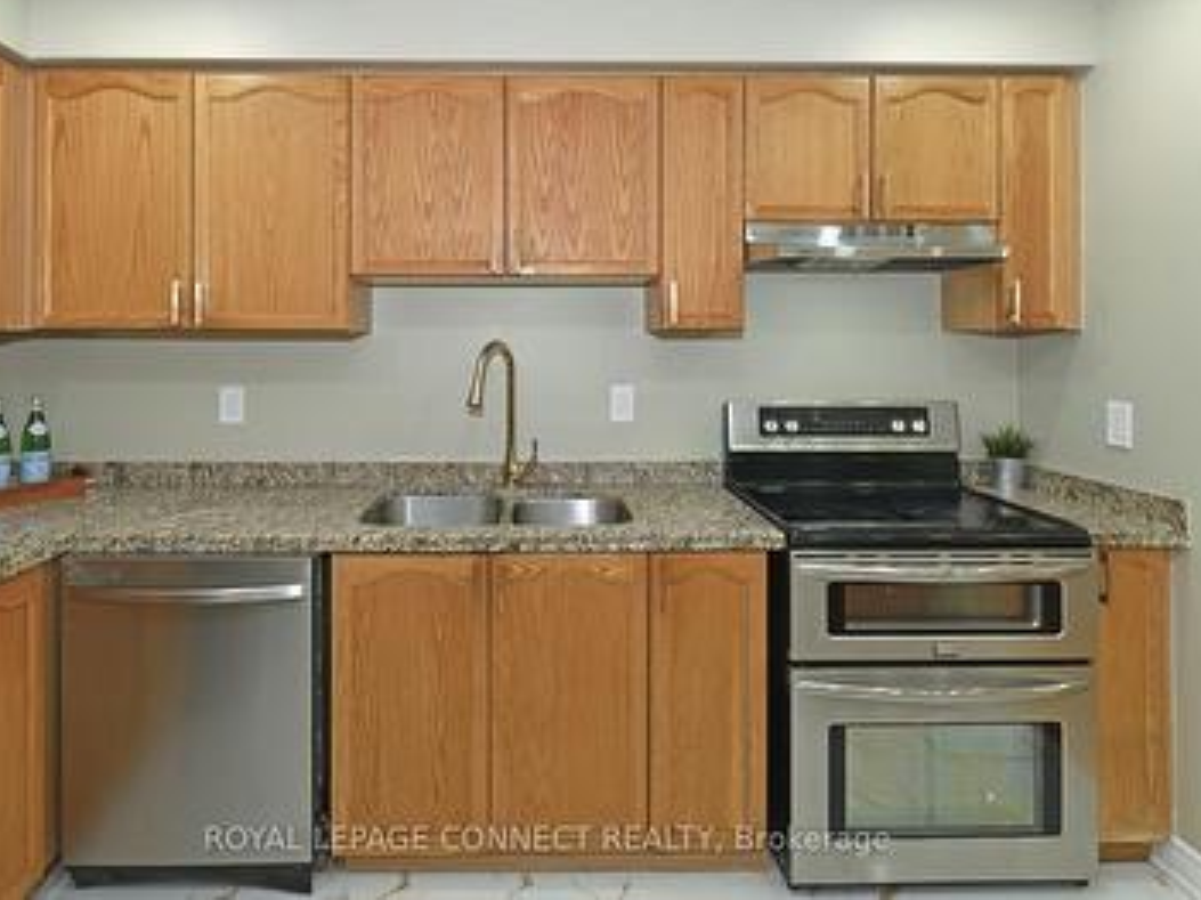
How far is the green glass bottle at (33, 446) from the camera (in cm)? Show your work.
Endpoints: (35, 397), (35, 483)
Physical size ≈ 26.6 cm
Size in pixels = 483 - 397 = 86 px
Focal length ≈ 940 px
Depth = focal length × physical size / size in pixels = 940 × 26.6 / 86 = 290.7 cm
